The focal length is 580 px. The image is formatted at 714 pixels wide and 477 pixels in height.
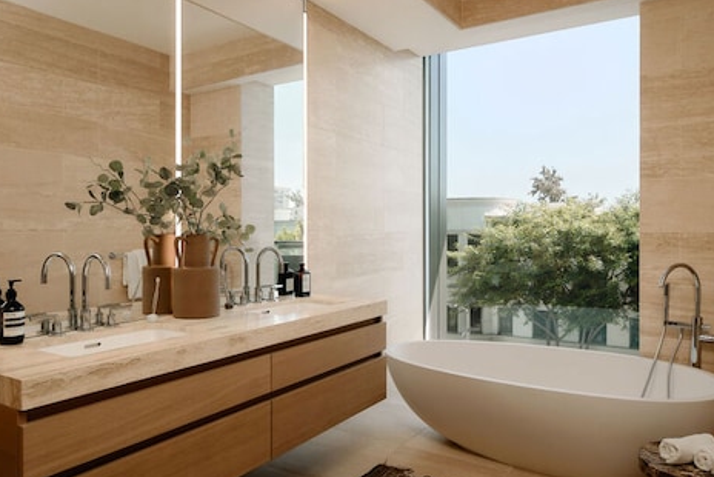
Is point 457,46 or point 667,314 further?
point 457,46

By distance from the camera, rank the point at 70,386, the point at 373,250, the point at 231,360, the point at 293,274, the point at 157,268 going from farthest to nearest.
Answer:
1. the point at 373,250
2. the point at 293,274
3. the point at 157,268
4. the point at 231,360
5. the point at 70,386

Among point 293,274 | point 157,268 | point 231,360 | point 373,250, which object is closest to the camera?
point 231,360

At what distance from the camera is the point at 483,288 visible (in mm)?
4407

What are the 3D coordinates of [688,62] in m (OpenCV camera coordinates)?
(1.85, -0.98, 3.32)

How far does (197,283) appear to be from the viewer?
2.32m

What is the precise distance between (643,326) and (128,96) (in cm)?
302

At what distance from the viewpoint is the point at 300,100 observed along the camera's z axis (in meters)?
3.33

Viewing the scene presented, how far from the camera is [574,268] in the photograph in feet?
13.2

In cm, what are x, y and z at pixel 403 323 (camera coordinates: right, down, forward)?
(35, 65, 435)

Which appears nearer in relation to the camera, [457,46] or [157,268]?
[157,268]

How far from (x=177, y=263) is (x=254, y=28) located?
1.33 m

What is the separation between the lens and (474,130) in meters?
4.50

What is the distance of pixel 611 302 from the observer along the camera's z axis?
386 cm

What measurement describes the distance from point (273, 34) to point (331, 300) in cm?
144

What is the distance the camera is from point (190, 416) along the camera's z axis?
1.81 metres

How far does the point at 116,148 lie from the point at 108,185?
0.17 m

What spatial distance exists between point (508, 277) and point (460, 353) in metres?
0.89

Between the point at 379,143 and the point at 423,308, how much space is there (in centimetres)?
140

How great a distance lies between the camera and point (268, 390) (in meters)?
2.16

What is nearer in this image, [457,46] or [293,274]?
[293,274]

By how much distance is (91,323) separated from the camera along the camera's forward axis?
6.86ft

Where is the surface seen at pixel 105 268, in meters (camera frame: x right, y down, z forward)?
(-0.94, 0.11, 2.14)
